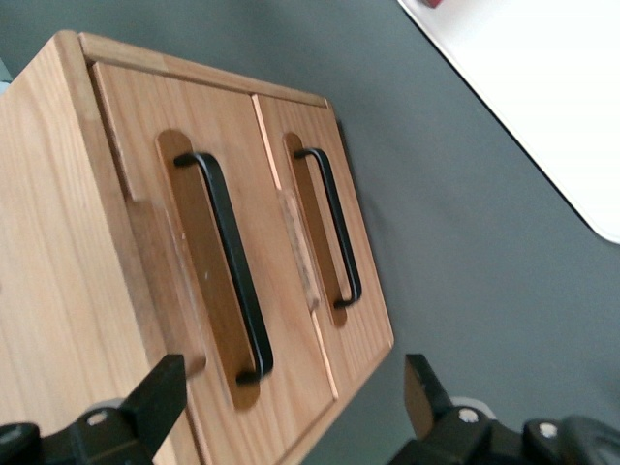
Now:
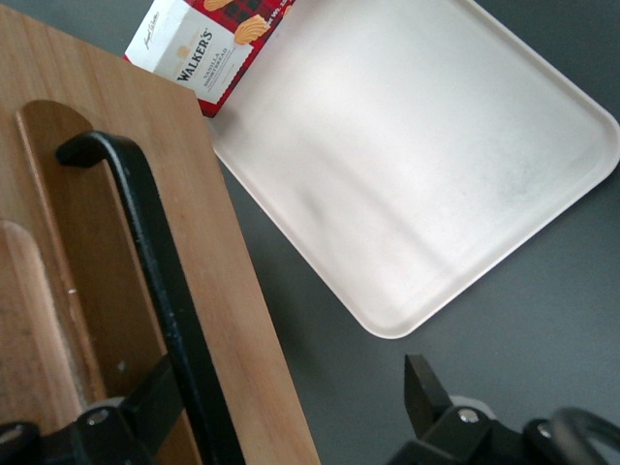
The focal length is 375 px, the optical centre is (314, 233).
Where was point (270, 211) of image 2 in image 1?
[494, 110]
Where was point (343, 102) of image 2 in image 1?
out of view
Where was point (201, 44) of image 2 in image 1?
out of view
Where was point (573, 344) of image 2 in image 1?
out of view
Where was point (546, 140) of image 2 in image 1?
out of view
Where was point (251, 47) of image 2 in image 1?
out of view
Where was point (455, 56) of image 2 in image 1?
out of view
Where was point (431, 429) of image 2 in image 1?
on the gripper
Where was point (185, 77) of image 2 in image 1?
out of view
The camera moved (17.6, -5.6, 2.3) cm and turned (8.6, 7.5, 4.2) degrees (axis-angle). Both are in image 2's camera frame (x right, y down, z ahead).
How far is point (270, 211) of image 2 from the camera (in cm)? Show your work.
Same point in image 1: (494, 110)
Lens distortion: small
With the camera's turn undone = (494, 110) rotated by (-8.6, -7.5, -4.2) degrees = (425, 164)
Parallax in x = 425 - 270 = 155 px
Pixels from centre = 425 - 314 = 111 px
Depth = (focal length · move right - pixels from centre · move ahead) / parallax = (375 · 17.6 - 111 · 2.3) / 155 = (6600 - 255.3) / 155 = 6344.7 / 155 = 40.9 cm
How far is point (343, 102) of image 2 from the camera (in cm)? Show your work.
Same point in image 1: out of view, so can't triangulate
Depth by eye ≈ 36.7 cm
